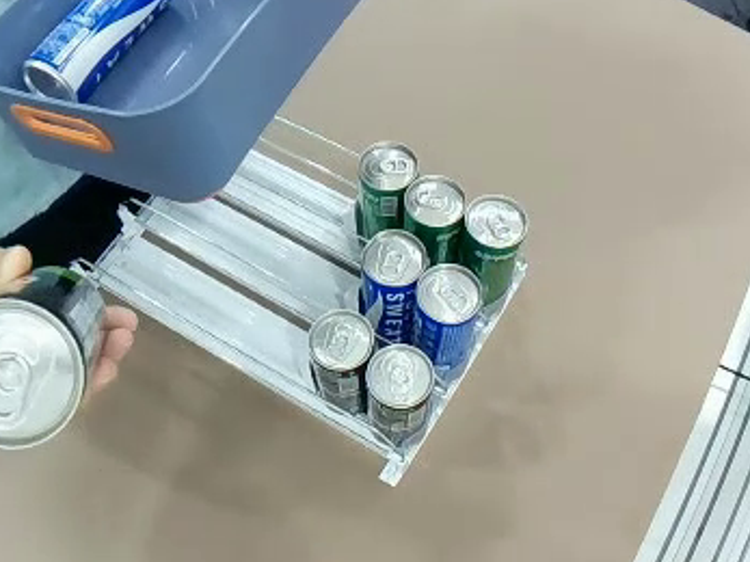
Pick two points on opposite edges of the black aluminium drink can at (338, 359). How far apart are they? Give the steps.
Real size ~ 4.3 cm
Endpoints: (310, 355), (365, 364)
Size in pixels = sqrt((365 - 310)**2 + (364 - 355)**2) = 56 px
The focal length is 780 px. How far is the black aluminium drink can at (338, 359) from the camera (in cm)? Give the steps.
Depth = focal length * real size / size in pixels = 780 * 4.3 / 56 = 59.9 cm
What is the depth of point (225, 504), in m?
0.68
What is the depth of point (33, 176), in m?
0.76
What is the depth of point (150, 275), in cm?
76.3
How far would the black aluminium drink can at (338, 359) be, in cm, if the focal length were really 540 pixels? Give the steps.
Depth = focal length * real size / size in pixels = 540 * 4.3 / 56 = 41.5 cm
